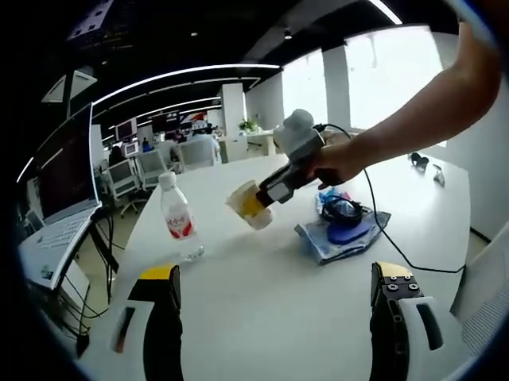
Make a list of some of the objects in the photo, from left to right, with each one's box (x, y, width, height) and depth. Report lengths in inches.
- white office chair: [136, 149, 31, 41], 77.1 in
- computer monitor: [152, 111, 28, 23], 104.7 in
- clear plastic water bottle: [158, 172, 46, 89], 9.9 in
- white office chair: [177, 140, 40, 31], 77.3 in
- green potted plant: [239, 119, 19, 16], 139.7 in
- coiled black cable: [321, 195, 43, 33], 14.6 in

